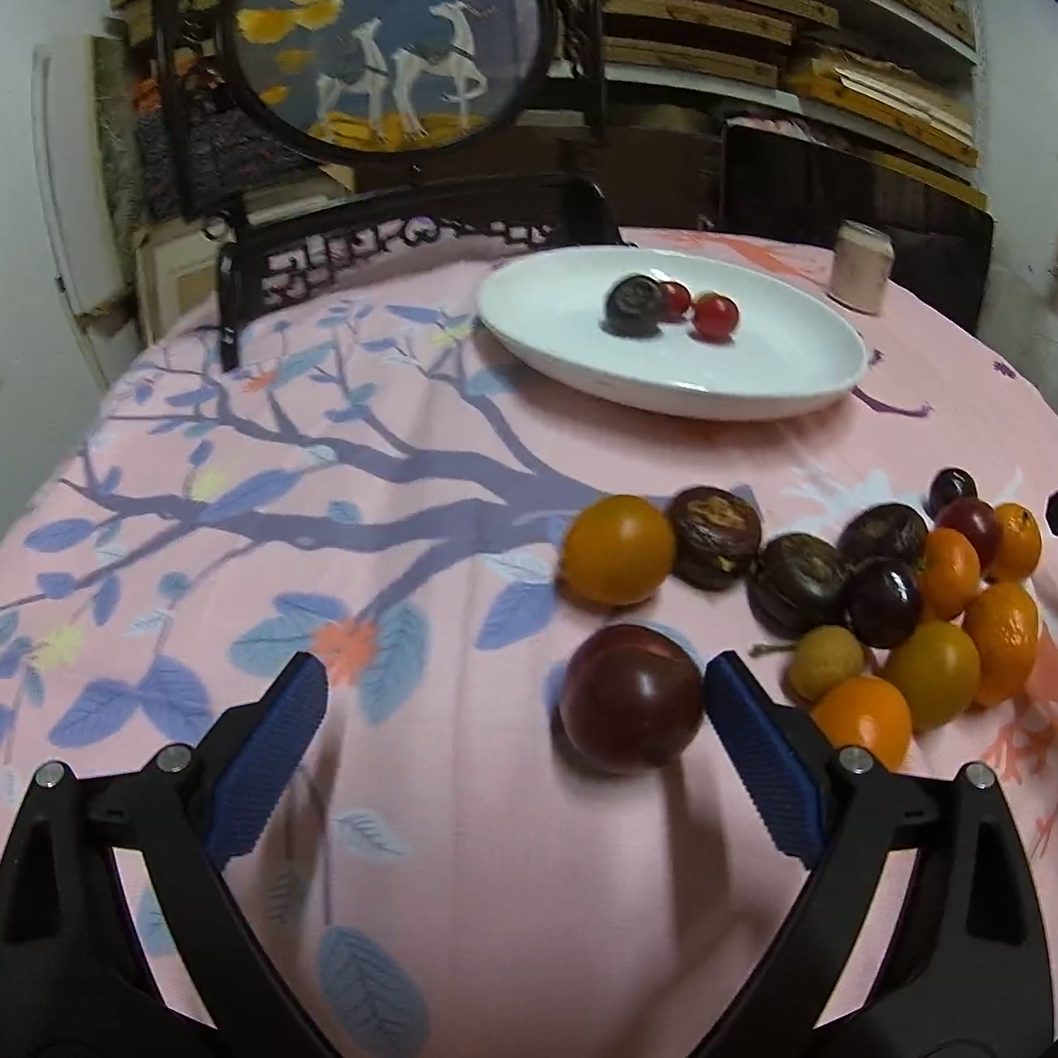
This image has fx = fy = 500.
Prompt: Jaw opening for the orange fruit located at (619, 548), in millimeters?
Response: Around 34 millimeters.

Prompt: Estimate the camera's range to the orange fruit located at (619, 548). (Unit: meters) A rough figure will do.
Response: Around 0.15 meters.

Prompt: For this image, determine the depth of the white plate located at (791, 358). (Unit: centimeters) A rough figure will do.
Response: Around 29 centimeters.

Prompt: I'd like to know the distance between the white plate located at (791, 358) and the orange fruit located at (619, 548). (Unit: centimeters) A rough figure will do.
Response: Around 24 centimeters.

